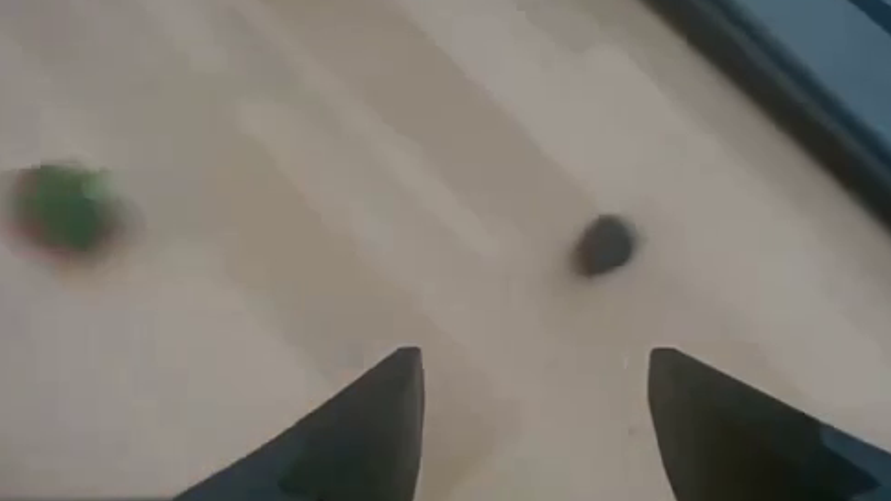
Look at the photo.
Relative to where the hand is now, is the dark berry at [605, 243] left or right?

With respect to the fingers, the dark berry at [605, 243] is located on the right.

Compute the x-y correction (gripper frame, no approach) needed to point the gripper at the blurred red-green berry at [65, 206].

Pointing the fingers straight at the blurred red-green berry at [65, 206] calls for a shift of 16.1 centimetres left and 1.0 centimetres up.

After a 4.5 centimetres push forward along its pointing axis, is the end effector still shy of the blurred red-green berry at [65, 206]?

Yes.

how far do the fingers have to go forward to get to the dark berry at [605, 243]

The approach depth from the fingertips to the dark berry at [605, 243] is about 15.9 centimetres.

